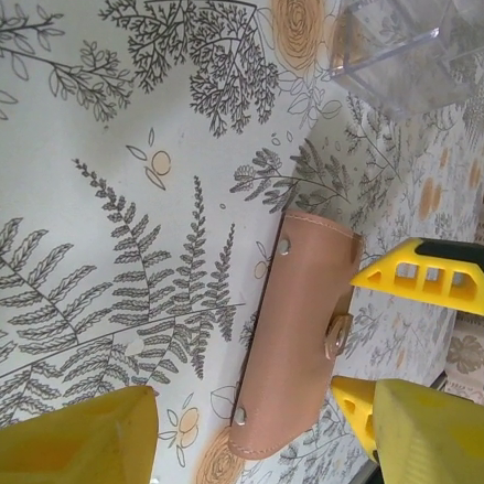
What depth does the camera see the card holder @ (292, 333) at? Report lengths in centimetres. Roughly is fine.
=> The card holder @ (292, 333) sits 18 centimetres from the camera.
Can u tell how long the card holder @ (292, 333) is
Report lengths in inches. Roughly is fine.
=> Measured end to end, the card holder @ (292, 333) is approximately 4 inches.
